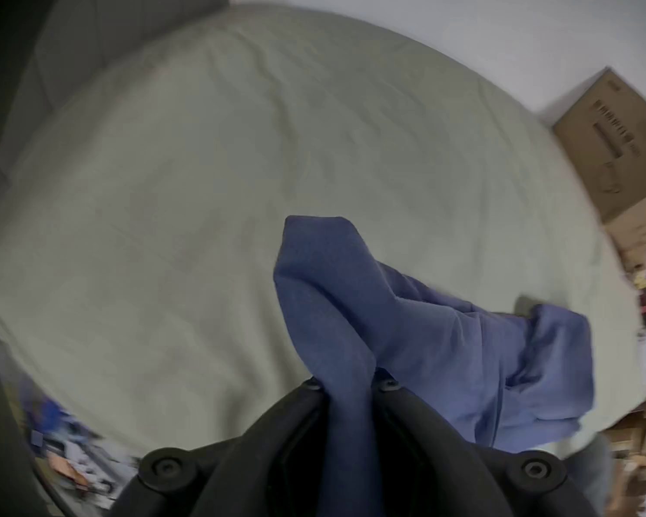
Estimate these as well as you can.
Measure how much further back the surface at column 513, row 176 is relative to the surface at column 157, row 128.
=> 0.095 meters
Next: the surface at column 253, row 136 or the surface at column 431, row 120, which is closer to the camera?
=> the surface at column 253, row 136
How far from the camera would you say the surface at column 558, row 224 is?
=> 0.300 meters
